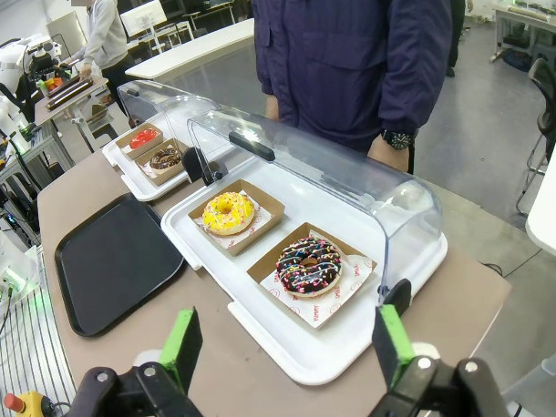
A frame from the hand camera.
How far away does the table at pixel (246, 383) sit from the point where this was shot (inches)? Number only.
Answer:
15.4
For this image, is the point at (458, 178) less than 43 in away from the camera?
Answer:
No.
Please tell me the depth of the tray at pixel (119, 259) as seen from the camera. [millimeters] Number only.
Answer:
608
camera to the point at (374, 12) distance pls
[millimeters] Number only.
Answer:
490
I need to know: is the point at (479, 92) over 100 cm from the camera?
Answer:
Yes.
